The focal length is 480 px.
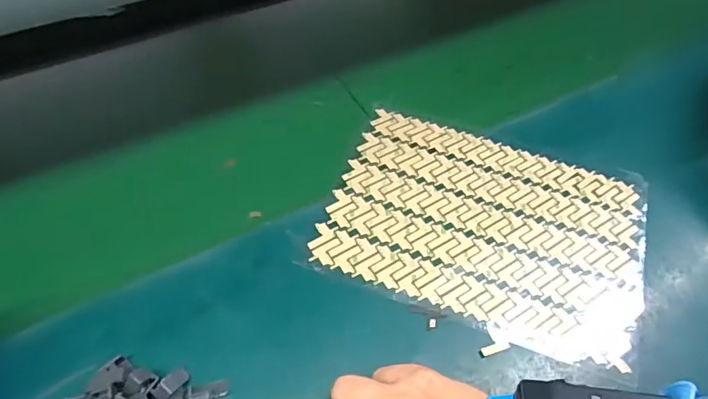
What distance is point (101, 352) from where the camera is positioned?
31.2 cm

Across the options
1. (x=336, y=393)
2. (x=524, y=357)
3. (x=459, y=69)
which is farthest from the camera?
(x=459, y=69)

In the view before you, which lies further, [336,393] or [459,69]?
[459,69]

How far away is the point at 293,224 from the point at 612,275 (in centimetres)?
24.4

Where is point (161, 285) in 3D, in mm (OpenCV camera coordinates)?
(-132, 59, 337)

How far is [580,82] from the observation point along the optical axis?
0.463 meters

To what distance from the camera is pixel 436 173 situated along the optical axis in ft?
1.308

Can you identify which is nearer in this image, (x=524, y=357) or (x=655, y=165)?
(x=524, y=357)

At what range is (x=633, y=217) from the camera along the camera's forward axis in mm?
381

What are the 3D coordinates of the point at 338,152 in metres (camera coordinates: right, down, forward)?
(-0.012, -0.040, 0.412)

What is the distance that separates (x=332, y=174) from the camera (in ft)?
1.303

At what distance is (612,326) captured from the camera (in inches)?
12.96

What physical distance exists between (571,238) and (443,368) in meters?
0.150

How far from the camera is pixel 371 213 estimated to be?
375 millimetres

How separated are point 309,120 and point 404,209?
0.130 metres

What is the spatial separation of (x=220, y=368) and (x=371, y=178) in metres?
0.180

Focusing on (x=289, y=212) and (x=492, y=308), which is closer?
(x=492, y=308)

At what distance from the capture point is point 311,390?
303mm

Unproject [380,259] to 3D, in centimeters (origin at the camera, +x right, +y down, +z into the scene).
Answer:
(2.0, 4.4, 35.4)

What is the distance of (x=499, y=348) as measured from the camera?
0.319 m

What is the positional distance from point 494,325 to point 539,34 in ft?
1.193

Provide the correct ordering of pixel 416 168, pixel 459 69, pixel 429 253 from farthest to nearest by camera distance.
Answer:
pixel 459 69, pixel 416 168, pixel 429 253

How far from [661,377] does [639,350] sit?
21 millimetres
